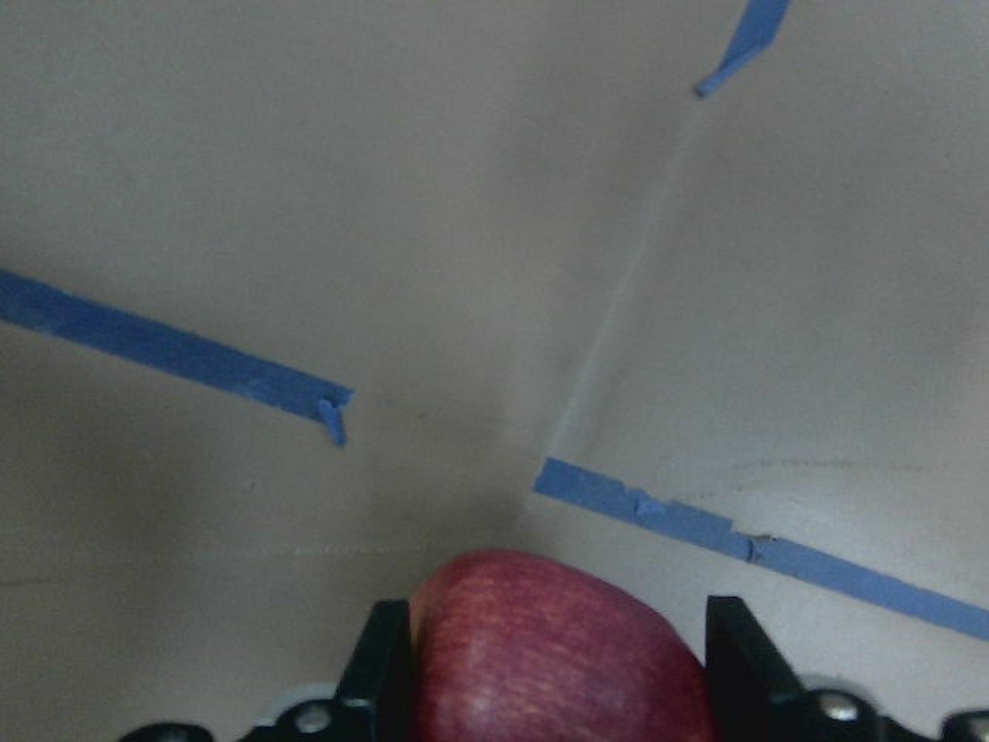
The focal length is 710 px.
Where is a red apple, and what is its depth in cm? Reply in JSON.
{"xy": [533, 650], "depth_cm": 13.6}
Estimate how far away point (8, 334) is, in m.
0.149
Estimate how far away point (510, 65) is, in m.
0.157
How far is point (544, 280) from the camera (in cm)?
16.9
